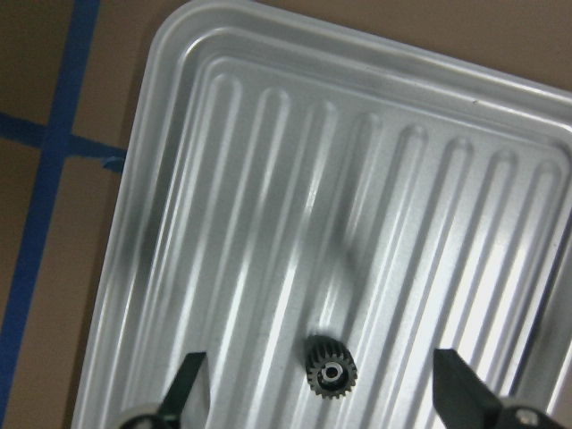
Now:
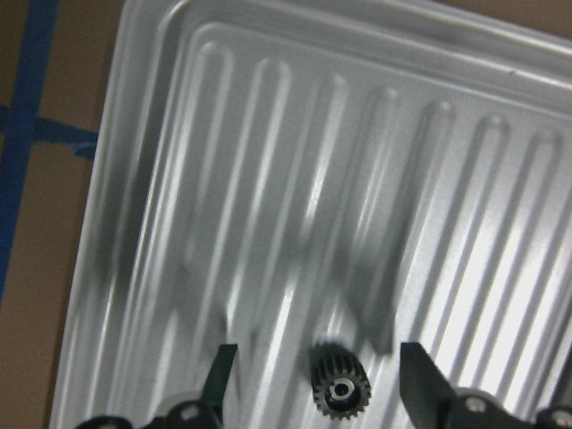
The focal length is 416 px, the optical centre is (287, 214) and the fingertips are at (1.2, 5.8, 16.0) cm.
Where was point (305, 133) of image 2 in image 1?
[301, 151]
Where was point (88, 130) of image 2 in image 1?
[115, 146]
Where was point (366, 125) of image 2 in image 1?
[353, 145]
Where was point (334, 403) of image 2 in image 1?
[325, 384]
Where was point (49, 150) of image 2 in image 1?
[80, 164]
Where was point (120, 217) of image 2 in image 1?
[141, 222]
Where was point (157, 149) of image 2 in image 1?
[175, 163]
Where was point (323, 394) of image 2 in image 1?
[316, 376]
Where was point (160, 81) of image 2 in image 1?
[178, 106]
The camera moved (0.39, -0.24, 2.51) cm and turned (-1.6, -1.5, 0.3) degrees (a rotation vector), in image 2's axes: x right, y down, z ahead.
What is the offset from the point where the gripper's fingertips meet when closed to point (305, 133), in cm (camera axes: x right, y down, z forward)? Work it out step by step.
Match in image 1: (301, 151)
Lens distortion: small
With the camera's turn undone = (301, 151) rotated by (1.6, 1.5, -0.3) degrees = (312, 139)
Parallax in x = 312 − 305 = 7 px, too small to triangulate
Estimated depth ≈ 14.7 cm
Right of the camera = (x − centre x) × depth / focal length = (305 − 287) × 14.7 / 416 = 0.6 cm
Down from the camera = (y − centre y) × depth / focal length = (133 − 214) × 14.7 / 416 = -2.9 cm
From the fingertips = (right, down, depth) − fingertips = (0.6, -2.9, 14.7) − (1.2, 5.8, 16.0) = (-0.6, -8.7, -1.3) cm
Would closing now pinch that exact spot? no
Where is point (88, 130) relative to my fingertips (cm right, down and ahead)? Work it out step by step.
Match in image 1: (115, 146)
Lens distortion: small
With the camera's turn undone = (115, 146) rotated by (1.6, 1.5, -0.3) degrees = (126, 136)
Parallax in x = 126 − 88 = 38 px
Pixels from centre = 126 − 287 = -161 px
Depth = (focal length × move right − pixels from centre × move ahead) / parallax = (416 × 0.39 − (-161) × 2.51) / 38 = (162.24 − (-404.11)) / 38 = 566.35 / 38 = 14.9 cm
Right of the camera = (x − centre x) × depth / focal length = (88 − 287) × 14.9 / 416 = -7.1 cm
Down from the camera = (y − centre y) × depth / focal length = (130 − 214) × 14.9 / 416 = -3.0 cm
From the fingertips = (right, down, depth) − fingertips = (-7.1, -3.0, 14.9) − (1.2, 5.8, 16.0) = (-8.3, -8.8, -1.1) cm
Would closing now pinch that exact spot? no
